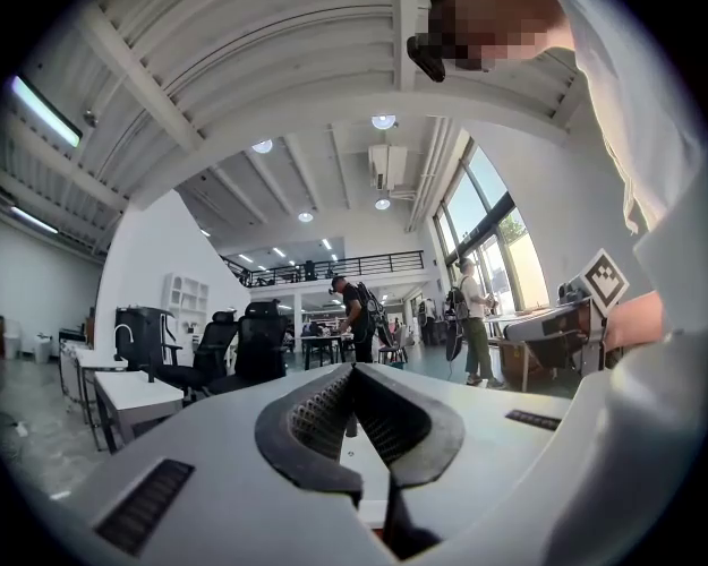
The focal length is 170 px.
Determine whether the spot at pixel (230,160) is positioned farther from the camera than the spot at pixel (194,226).
a. No
b. Yes
Answer: b
Determine whether the spot at pixel (476,206) is positioned farther from the camera than the spot at pixel (417,145).
a. No
b. Yes
Answer: a
Determine whether the spot at pixel (389,237) is positioned farther from the camera than the spot at pixel (295,142).
a. No
b. Yes
Answer: b
How far into the scene is the spot at pixel (334,228), counting from the camera?
a. 24.8 feet
b. 39.4 feet
c. 15.6 feet
d. 62.7 feet
Answer: a
What's the distance between the spot at pixel (334,228) and the spot at pixel (194,226)?
a. 33.3 feet
b. 18.1 feet
Answer: b
Measure the straight-line distance from the spot at pixel (295,142) to the spot at pixel (389,237).
a. 16.9 feet
b. 11.6 feet
Answer: a
